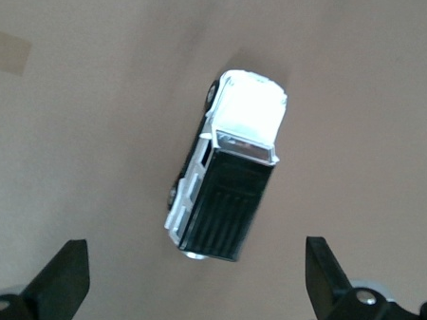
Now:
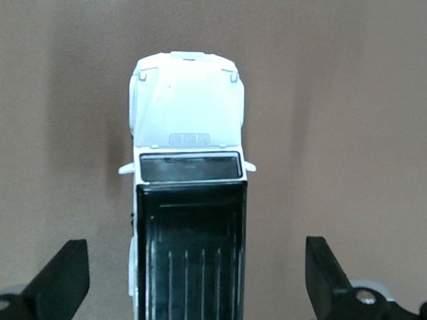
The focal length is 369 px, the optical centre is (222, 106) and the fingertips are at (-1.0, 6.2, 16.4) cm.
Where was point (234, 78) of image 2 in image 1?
[284, 101]
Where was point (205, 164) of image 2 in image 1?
[251, 148]
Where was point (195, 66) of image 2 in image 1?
[262, 87]
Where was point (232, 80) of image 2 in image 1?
[282, 102]
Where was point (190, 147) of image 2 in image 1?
[245, 135]
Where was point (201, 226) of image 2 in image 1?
[241, 183]
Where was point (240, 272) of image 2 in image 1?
[252, 217]
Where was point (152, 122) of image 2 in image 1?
[228, 114]
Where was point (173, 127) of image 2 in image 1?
[239, 120]
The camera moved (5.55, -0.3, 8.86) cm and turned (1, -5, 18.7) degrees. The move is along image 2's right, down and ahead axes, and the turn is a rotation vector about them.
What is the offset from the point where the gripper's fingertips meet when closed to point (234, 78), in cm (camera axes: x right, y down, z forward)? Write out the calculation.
Match in image 1: (284, 101)
Lens distortion: small
Corrected for the turn = (284, 101) rotated by (-1, 5, -18.7) degrees = (313, 82)
Parallax in x = 313 - 234 = 79 px
Pixels from centre = 313 - 222 = 91 px
Depth = (focal length * move right - pixels from centre * move ahead) / parallax = (369 * 5.55 - 91 * 8.86) / 79 = (2047.95 - 806.26) / 79 = 1241.69 / 79 = 15.7 cm
Right of the camera = (x - centre x) * depth / focal length = (234 - 222) * 15.7 / 369 = 0.5 cm
Down from the camera = (y - centre y) * depth / focal length = (78 - 106) * 15.7 / 369 = -1.2 cm
From the fingertips = (right, down, depth) - fingertips = (0.5, -1.2, 15.7) - (-1.0, 6.2, 16.4) = (1.5, -7.4, -0.7) cm
Would the fingertips close on that exact spot? no
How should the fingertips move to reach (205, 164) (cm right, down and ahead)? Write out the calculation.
Match in image 1: (251, 148)
Lens distortion: small
Corrected for the turn = (251, 148) rotated by (-1, 5, -18.7) degrees = (296, 138)
Parallax in x = 296 - 205 = 91 px
Pixels from centre = 296 - 222 = 74 px
Depth = (focal length * move right - pixels from centre * move ahead) / parallax = (369 * 5.55 - 74 * 8.86) / 91 = (2047.95 - 655.64) / 91 = 1392.31 / 91 = 15.3 cm
Right of the camera = (x - centre x) * depth / focal length = (205 - 222) * 15.3 / 369 = -0.7 cm
Down from the camera = (y - centre y) * depth / focal length = (164 - 106) * 15.3 / 369 = 2.4 cm
From the fingertips = (right, down, depth) - fingertips = (-0.7, 2.4, 15.3) - (-1.0, 6.2, 16.4) = (0.3, -3.8, -1.1) cm
Would the fingertips close on that exact spot? no
